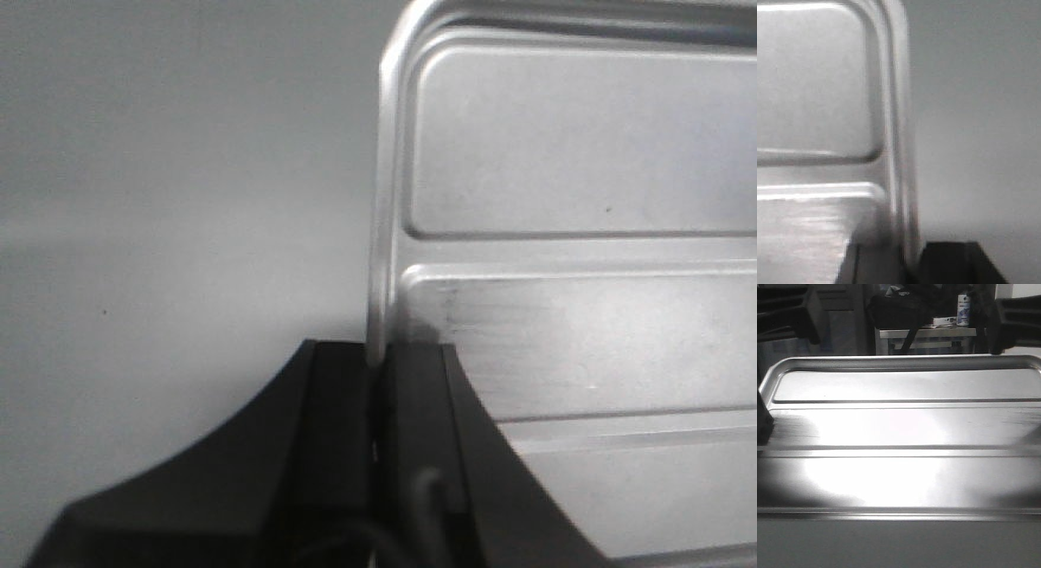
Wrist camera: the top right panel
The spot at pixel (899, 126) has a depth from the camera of 11.2cm.
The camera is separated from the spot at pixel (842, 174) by 11.8cm.
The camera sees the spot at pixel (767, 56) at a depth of 11.6cm.
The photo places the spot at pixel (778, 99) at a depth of 11.7cm.
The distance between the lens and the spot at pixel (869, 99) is 11.4cm.
